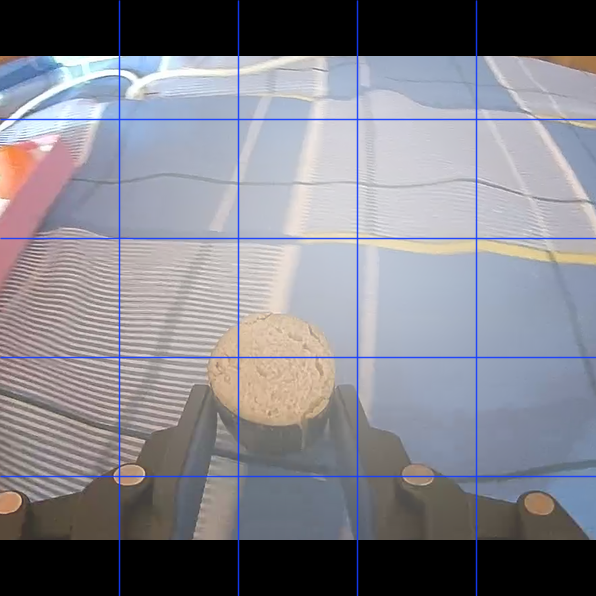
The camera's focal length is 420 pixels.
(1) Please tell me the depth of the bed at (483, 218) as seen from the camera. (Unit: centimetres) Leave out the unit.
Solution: 19.0
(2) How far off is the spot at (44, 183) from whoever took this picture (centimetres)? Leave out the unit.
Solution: 21.3
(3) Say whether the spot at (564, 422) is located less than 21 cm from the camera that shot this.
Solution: yes
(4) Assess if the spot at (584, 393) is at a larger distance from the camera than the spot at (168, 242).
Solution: no
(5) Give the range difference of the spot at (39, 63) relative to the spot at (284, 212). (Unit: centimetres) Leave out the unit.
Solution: 18.2
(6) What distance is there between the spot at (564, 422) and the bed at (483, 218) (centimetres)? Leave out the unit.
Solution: 11.0
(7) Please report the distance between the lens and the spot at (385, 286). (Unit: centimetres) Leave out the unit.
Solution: 16.8
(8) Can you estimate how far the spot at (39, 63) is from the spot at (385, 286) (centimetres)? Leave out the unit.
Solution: 51.4
